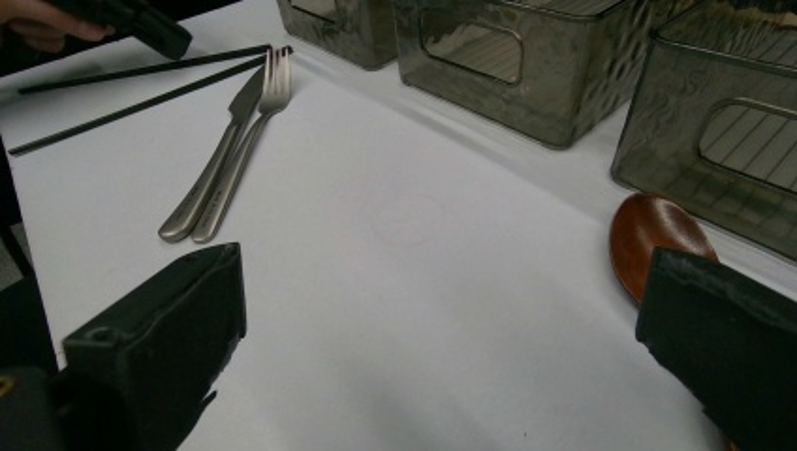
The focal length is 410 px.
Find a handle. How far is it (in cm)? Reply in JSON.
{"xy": [175, 230], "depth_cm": 22.9}
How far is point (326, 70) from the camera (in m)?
0.357
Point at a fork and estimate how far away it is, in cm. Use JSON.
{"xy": [275, 98], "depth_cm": 32.5}
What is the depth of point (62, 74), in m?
0.431
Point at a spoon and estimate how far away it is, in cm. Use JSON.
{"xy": [651, 222], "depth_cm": 17.5}
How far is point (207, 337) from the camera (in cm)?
7.2
